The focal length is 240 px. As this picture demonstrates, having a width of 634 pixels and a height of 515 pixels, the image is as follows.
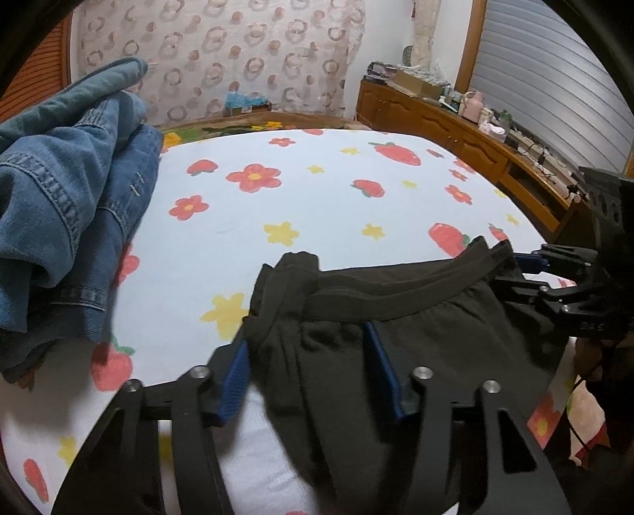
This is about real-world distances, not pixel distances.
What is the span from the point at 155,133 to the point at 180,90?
176.2 cm

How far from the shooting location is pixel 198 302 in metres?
0.13

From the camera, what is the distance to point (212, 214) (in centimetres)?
18.5

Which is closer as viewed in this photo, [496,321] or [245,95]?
[496,321]

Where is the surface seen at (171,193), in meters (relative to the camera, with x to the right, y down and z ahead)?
(-0.133, -0.070, 0.200)

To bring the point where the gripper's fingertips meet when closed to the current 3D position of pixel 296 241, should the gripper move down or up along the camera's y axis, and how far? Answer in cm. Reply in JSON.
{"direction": "up", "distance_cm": 5.3}

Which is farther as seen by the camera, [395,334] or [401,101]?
[401,101]

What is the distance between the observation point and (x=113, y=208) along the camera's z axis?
0.12m

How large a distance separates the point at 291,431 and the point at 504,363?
0.485ft

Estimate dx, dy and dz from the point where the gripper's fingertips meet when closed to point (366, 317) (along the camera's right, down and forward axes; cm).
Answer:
(3.1, -0.7, 0.3)

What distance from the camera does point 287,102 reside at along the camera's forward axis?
5.436 feet

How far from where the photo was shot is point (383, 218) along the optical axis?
209 millimetres

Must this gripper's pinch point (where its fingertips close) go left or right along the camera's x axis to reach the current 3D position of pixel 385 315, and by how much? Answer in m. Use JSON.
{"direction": "right", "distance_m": 0.044}

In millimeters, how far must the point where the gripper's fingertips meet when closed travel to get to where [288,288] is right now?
26

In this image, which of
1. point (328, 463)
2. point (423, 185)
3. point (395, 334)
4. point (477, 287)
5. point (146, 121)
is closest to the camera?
point (328, 463)

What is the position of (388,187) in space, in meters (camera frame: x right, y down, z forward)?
(0.084, -0.086, 0.249)

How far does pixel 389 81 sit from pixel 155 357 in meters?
2.13

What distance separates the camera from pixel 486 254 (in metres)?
0.17

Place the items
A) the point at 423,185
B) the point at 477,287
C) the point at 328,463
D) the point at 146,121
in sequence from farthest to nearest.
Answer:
the point at 146,121, the point at 423,185, the point at 477,287, the point at 328,463

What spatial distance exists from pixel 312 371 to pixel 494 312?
145mm

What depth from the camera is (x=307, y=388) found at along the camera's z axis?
0.341 ft

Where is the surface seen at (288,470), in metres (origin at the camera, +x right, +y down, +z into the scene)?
(-0.010, 0.091, 0.082)

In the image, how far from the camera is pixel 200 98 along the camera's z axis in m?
1.40

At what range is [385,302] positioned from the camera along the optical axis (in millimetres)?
138

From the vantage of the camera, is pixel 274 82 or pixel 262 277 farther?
pixel 274 82

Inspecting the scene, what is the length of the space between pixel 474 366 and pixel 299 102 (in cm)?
211.0

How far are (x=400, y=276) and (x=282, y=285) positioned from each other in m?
0.08
